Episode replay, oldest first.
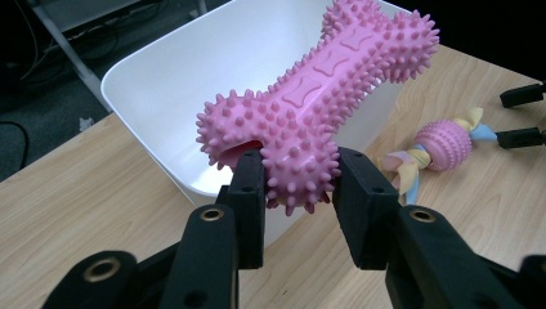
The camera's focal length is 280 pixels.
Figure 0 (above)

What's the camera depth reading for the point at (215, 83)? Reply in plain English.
Along the camera's viewing axis, the point at (215, 83) is 0.330 m out.
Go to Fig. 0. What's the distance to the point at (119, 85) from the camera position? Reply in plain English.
The point at (119, 85) appears at a camera distance of 0.241 m.
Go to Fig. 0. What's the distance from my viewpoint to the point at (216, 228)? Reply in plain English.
The point at (216, 228) appears at a camera distance of 0.064 m.
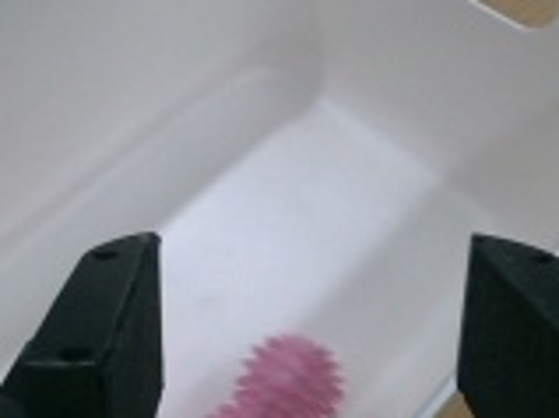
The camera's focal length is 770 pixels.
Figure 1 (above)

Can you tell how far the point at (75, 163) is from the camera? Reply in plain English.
The point at (75, 163) sits 0.310 m from the camera.
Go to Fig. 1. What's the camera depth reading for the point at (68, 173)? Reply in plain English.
The camera's distance to the point at (68, 173) comes out to 0.309 m.
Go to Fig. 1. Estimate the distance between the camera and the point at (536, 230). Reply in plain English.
The distance from the camera to the point at (536, 230) is 0.306 m.
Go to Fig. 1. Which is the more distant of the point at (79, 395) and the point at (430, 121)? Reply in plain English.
Looking at the point at (79, 395) and the point at (430, 121), the one further back is the point at (430, 121).
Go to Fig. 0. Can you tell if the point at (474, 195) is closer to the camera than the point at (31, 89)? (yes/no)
yes
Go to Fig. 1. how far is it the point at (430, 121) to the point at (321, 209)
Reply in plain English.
Straight-line distance, the point at (430, 121) to the point at (321, 209): 0.059 m.
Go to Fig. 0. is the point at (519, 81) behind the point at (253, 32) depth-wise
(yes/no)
yes
